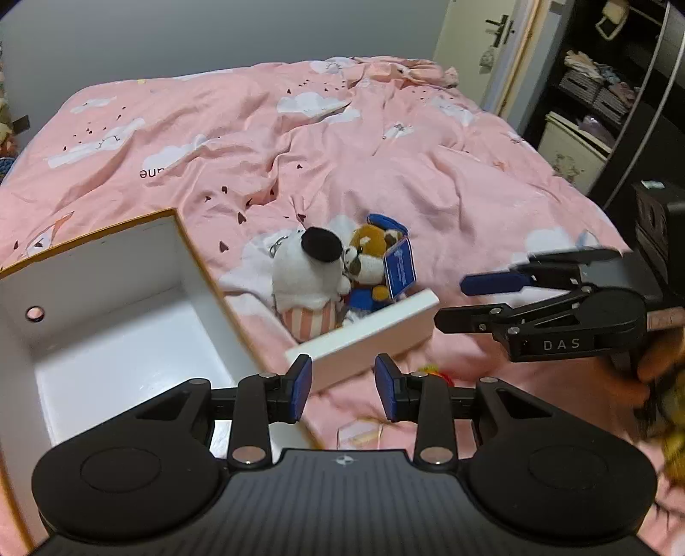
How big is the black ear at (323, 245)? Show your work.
Real span ≈ 3.9 cm
Opposite edges: (301, 238), (342, 251)
Apparent span = sqrt((342 - 301)^2 + (251 - 238)^2) = 43 px
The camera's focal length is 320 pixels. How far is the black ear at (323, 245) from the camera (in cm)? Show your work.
Distance = focal length * real span / apparent span = 320 * 3.9 / 43 = 29.0 cm
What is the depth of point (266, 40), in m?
1.433
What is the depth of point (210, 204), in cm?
35.3
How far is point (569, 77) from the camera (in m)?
1.353
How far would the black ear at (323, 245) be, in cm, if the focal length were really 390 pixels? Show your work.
Distance = focal length * real span / apparent span = 390 * 3.9 / 43 = 35.4 cm
